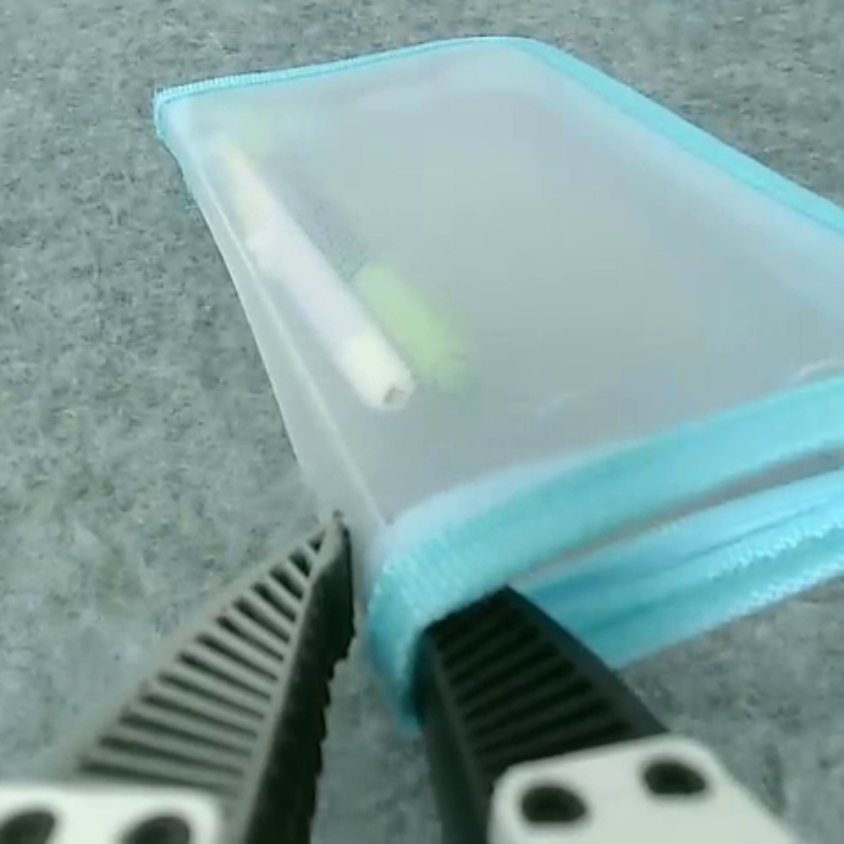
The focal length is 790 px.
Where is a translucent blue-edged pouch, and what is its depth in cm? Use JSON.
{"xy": [589, 364], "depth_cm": 19.0}
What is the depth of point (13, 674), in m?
0.173
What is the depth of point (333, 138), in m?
0.238
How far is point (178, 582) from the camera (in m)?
0.181
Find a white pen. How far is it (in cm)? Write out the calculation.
Location: (278, 245)
Opposite edges: (287, 292), (328, 261)
Size in pixels = √((328 - 287)² + (292 - 261)²) = 51 px
Real size ≈ 1.4 cm
Distance from the camera = focal length · real size / size in pixels = 790 · 1.4 / 51 = 21.7 cm
